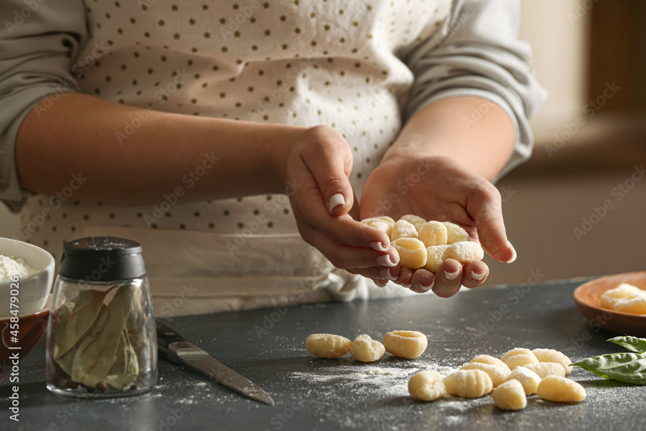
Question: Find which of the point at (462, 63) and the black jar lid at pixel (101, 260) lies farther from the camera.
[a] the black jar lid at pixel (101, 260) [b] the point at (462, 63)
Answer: b

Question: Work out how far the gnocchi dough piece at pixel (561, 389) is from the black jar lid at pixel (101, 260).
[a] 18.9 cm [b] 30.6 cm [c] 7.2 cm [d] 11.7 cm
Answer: b

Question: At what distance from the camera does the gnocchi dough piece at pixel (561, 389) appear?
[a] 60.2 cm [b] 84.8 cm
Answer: a

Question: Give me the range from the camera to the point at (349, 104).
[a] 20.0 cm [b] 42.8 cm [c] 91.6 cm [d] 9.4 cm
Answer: c

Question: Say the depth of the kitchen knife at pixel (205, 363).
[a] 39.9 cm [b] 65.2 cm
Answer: b

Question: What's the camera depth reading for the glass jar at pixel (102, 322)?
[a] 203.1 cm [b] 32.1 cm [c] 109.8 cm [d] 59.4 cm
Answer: d

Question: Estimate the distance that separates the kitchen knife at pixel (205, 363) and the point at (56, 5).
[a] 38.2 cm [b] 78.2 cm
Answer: a

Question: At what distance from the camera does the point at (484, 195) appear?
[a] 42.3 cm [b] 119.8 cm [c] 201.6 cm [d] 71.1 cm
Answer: d

